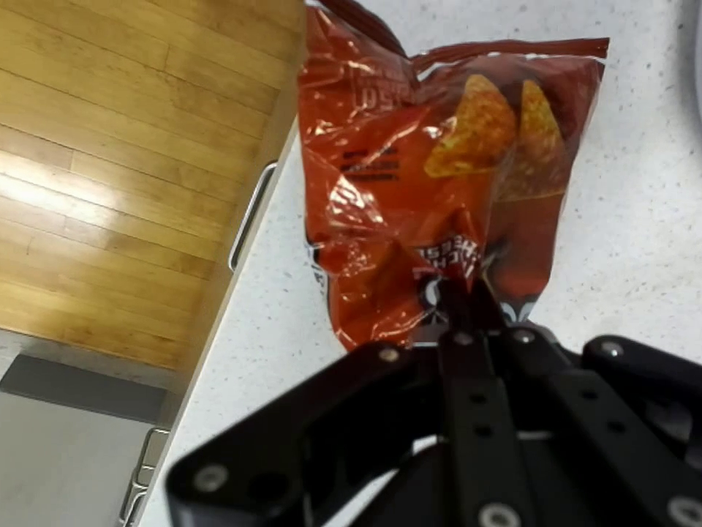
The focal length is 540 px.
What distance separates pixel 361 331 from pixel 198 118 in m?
1.01

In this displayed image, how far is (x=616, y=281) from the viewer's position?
294 millimetres

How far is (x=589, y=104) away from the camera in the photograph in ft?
0.49

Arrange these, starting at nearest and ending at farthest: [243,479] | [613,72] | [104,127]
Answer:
[243,479]
[613,72]
[104,127]

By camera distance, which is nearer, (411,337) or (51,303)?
(411,337)

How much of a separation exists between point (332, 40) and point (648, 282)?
0.784 ft

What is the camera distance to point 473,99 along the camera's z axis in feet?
0.46

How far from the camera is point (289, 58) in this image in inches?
40.28

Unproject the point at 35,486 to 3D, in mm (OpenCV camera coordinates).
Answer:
(-688, 487, 1192)

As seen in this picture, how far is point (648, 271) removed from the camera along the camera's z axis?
0.955 feet

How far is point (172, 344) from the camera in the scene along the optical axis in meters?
1.42

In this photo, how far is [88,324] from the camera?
4.471 ft

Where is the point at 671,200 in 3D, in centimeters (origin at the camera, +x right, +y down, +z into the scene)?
(16.1, -3.2, 26.5)

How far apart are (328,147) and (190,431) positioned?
234mm

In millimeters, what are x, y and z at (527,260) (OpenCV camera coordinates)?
(55, -1, 165)

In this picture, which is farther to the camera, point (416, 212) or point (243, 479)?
point (416, 212)

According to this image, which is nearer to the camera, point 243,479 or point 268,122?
point 243,479

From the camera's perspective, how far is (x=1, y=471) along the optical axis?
1.18 metres

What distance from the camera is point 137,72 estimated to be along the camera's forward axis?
1.02m

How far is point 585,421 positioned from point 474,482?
0.03 m

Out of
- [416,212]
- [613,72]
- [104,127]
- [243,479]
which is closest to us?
[243,479]

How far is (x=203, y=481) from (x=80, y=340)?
4.847 feet

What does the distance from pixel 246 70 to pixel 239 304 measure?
0.86 m
